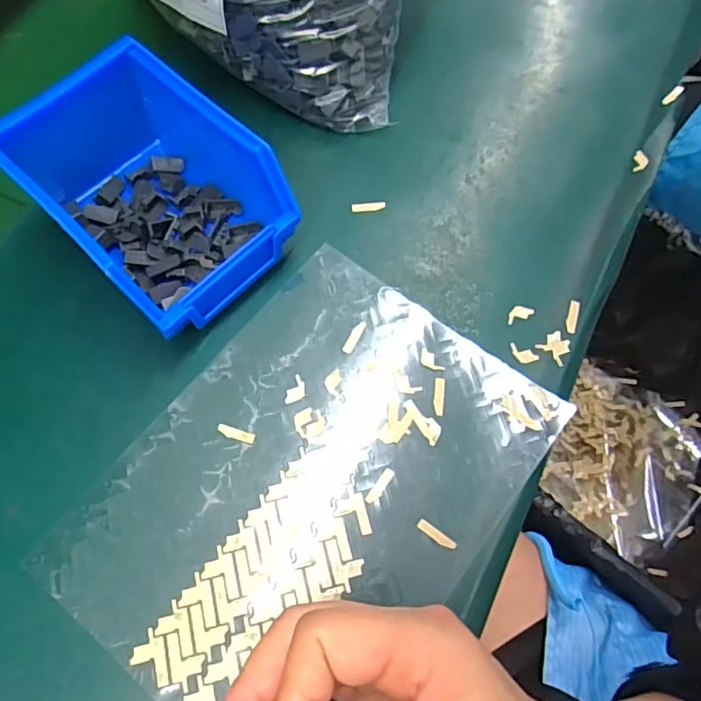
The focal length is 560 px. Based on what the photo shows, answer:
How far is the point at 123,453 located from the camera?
0.306 meters

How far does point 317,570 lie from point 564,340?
195 millimetres

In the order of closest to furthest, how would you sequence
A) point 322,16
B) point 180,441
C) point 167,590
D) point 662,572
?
point 167,590 → point 180,441 → point 322,16 → point 662,572

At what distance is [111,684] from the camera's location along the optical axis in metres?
0.265

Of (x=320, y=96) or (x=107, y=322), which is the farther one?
(x=320, y=96)

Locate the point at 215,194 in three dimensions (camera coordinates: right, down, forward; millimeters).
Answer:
(-87, -101, 365)

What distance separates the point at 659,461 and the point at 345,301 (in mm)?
538

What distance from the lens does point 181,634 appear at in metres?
0.274

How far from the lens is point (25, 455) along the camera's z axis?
0.306m

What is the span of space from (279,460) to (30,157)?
0.226 meters

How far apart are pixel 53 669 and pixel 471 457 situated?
0.780ft

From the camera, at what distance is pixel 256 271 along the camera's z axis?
33.3cm

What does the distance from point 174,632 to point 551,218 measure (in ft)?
1.098

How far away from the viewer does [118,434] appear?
0.310 meters

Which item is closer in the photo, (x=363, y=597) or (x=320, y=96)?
(x=363, y=597)

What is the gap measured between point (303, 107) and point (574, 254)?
0.205 metres

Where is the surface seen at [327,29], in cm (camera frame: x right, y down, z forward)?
(-1.4, -19.8, 35.4)

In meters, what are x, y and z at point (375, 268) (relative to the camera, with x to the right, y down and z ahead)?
(0.015, -0.052, 0.360)

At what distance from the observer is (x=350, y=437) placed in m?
0.315

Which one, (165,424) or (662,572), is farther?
(662,572)

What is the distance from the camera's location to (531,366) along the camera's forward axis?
0.334 m

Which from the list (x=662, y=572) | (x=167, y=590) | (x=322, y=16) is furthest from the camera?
(x=662, y=572)

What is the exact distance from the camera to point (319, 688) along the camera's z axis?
15.9 centimetres
